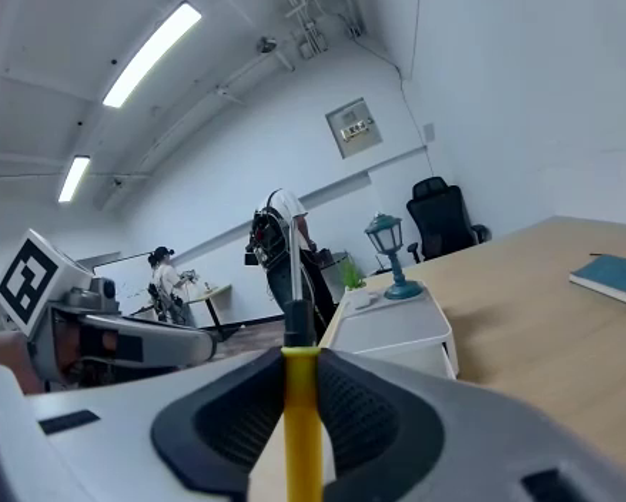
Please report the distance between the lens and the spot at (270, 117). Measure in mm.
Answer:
Close to 2376 mm.
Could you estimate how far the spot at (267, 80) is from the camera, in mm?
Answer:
That's 2278 mm.
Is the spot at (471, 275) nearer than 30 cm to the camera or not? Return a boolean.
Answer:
false
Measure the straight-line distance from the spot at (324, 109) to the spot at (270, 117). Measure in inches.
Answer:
roughly 27.5 in
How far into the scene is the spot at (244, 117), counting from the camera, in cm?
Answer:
Approximately 247.2 cm.
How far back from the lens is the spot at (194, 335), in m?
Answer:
0.139 m from the camera.
